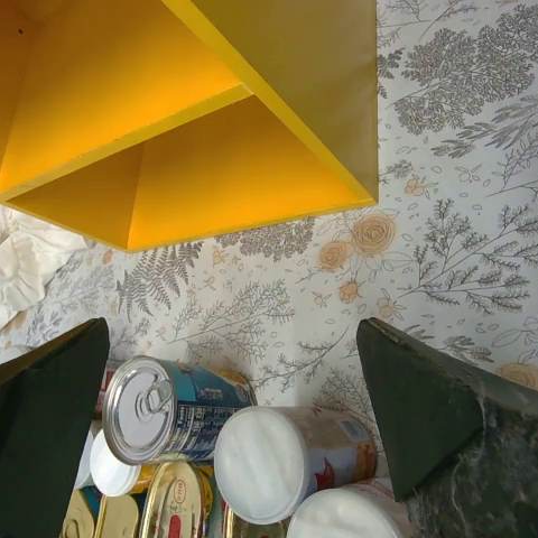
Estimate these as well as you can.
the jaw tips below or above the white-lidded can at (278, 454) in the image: above
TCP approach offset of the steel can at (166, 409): 5 cm
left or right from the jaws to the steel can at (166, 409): left
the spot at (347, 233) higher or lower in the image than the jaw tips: higher
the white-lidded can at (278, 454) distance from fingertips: 14 cm
